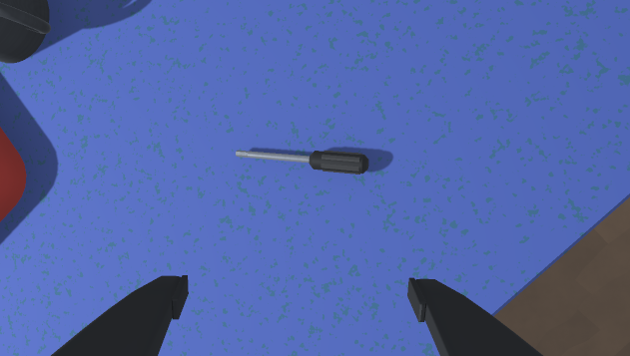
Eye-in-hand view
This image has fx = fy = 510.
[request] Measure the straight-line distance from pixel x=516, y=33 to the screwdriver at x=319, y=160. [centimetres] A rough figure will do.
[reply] 16 centimeters.
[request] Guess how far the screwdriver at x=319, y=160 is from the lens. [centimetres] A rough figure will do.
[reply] 36 centimeters.
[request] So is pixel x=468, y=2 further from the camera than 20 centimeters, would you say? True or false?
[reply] True.
